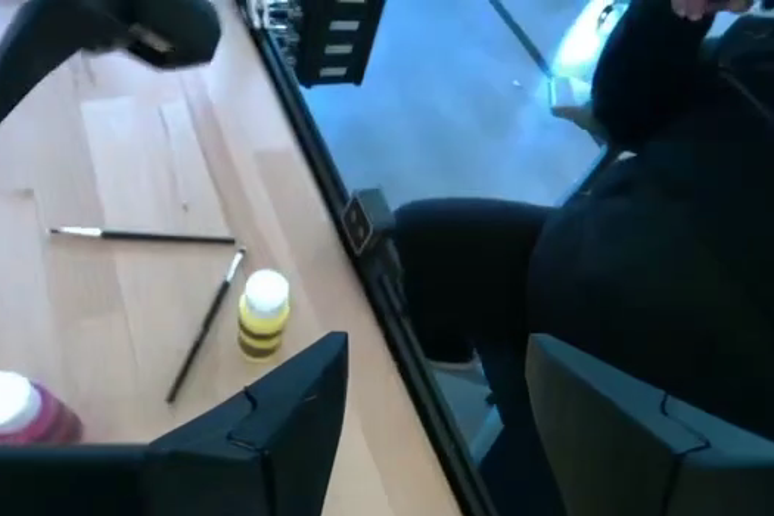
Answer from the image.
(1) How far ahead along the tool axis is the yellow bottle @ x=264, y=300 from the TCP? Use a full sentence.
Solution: The approach depth from the fingertips to the yellow bottle @ x=264, y=300 is about 17.8 cm.
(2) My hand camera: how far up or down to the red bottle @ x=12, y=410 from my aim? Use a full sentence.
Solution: The up/down offset of the red bottle @ x=12, y=410 from the tool axis, in the tool frame, is 8.9 cm down.
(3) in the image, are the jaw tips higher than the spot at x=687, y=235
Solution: No.
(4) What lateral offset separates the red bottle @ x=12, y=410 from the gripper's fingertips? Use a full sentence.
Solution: The side-to-side move that centers the gripper on the red bottle @ x=12, y=410 is 19.8 cm to the left.
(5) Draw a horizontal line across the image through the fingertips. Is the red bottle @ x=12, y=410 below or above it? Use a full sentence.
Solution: In the image, the red bottle @ x=12, y=410 is below the fingertips.
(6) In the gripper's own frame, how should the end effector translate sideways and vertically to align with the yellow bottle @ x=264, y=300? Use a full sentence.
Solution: To center the yellow bottle @ x=264, y=300 on the tool axis, the gripper moves 9.1 cm to the left and 6.4 cm down.
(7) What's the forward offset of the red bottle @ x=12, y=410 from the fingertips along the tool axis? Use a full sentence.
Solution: The forward offset of the red bottle @ x=12, y=410 from the gripper's fingertips along the approach axis is 9.8 cm.
